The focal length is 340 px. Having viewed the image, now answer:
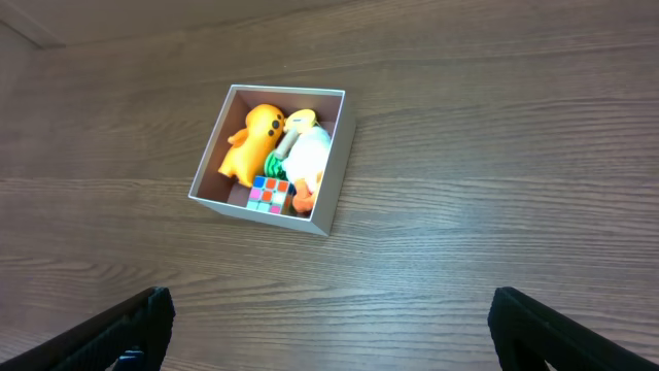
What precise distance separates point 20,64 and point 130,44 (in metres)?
0.347

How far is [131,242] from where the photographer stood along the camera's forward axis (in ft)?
1.919

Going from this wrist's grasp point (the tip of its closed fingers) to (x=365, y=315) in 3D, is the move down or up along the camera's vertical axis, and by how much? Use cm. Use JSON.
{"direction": "down", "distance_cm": 13.9}

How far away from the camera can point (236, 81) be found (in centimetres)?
65.9

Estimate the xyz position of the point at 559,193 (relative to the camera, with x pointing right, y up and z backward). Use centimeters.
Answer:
(30.3, -1.2, -43.0)

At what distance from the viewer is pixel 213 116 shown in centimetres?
64.1

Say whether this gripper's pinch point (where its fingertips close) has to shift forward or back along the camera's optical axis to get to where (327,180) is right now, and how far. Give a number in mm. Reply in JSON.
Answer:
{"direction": "forward", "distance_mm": 354}

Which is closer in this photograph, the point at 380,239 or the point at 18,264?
the point at 380,239

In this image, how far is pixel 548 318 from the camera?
7.1cm

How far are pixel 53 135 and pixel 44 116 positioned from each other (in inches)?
2.95

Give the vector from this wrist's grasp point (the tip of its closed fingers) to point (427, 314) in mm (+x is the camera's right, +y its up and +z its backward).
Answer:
(129, -131, -327)

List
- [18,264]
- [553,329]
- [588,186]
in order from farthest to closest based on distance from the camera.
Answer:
[18,264]
[588,186]
[553,329]

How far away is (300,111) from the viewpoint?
1.776 ft

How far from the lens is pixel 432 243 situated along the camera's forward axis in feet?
1.478

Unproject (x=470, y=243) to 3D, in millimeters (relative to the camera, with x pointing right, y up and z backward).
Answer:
(188, -78, -437)

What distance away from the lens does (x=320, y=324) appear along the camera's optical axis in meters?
0.453

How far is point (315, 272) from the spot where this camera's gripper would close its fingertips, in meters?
0.396

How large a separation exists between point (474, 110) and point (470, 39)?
138mm

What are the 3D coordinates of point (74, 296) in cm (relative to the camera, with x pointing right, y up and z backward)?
(-43.9, -19.5, -57.6)

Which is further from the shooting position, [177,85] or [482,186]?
[177,85]

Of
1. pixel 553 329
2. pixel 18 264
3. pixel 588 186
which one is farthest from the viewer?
pixel 18 264

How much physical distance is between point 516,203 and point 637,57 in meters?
0.277

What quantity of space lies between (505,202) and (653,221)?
0.519 ft

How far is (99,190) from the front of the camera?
0.651 meters

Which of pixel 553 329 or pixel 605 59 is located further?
pixel 605 59

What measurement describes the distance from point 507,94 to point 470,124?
0.073 meters

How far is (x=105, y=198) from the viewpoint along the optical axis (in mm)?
639
